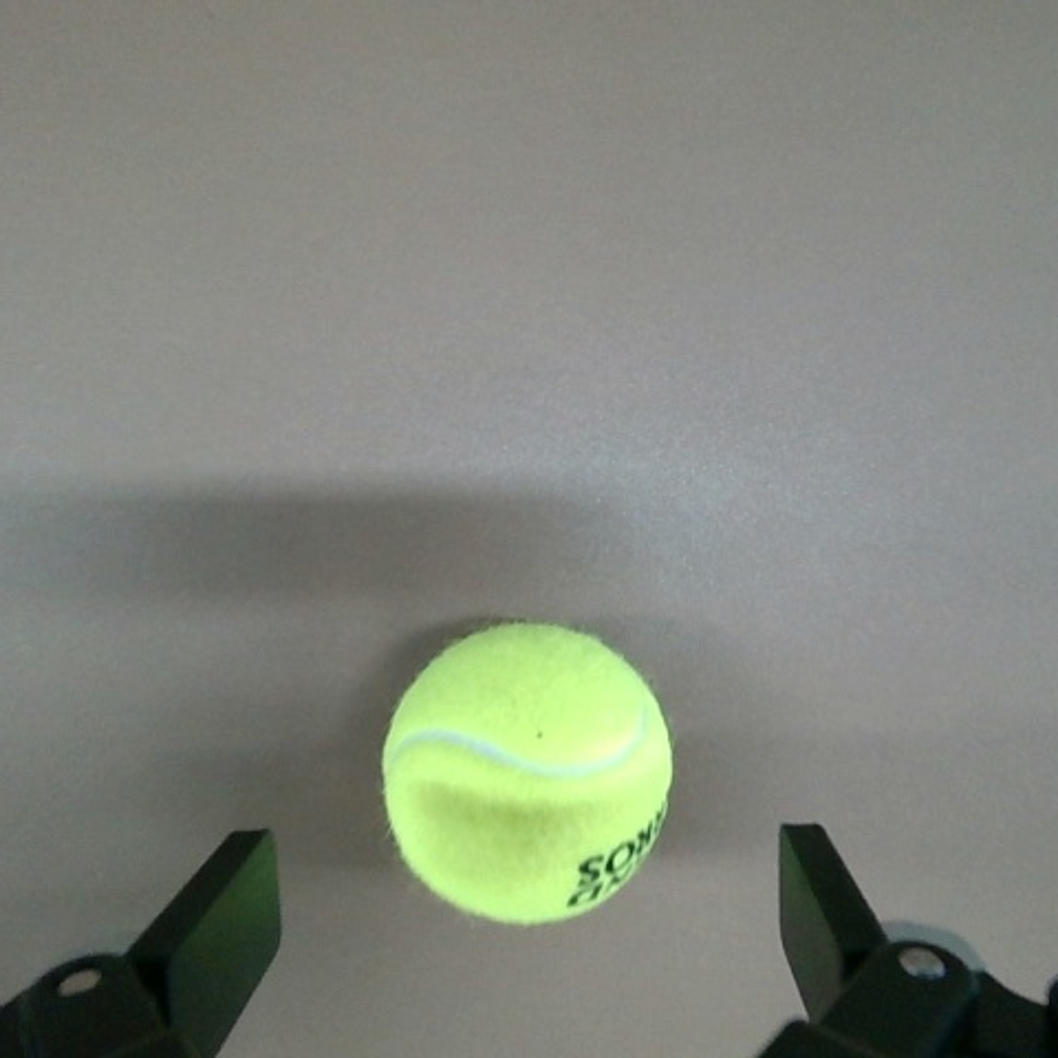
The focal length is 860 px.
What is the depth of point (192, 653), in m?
0.213
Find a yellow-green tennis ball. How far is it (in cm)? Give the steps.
Location: (527, 754)
Endpoints: (527, 624), (527, 922)
Apparent size = 922 - 624 = 298 px
Real size: about 5.9 cm
Depth = focal length * real size / apparent size = 860 * 5.9 / 298 = 17.0 cm
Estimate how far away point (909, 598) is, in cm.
22.9
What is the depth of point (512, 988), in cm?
22.1
